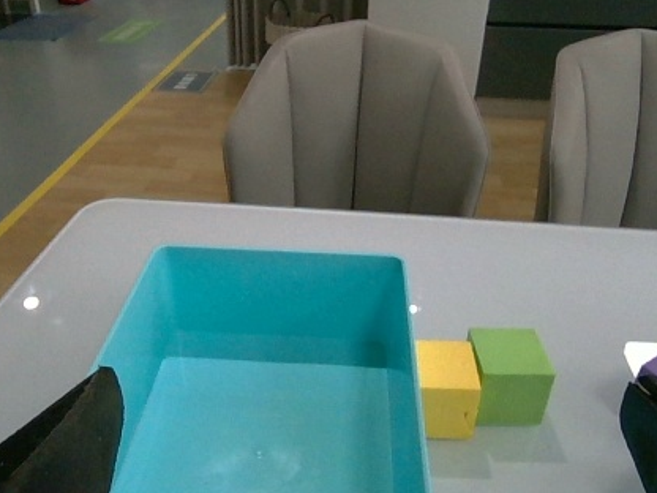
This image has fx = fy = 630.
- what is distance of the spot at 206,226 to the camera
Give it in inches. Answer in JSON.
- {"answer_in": 35.3}
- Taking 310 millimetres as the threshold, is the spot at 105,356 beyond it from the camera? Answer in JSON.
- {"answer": true}
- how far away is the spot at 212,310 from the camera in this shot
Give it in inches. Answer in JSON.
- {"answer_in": 24.9}
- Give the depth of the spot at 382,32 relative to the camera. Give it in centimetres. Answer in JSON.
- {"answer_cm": 99.5}
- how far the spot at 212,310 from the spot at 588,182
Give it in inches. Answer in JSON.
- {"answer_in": 26.7}
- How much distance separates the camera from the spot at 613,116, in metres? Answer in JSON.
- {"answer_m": 1.004}
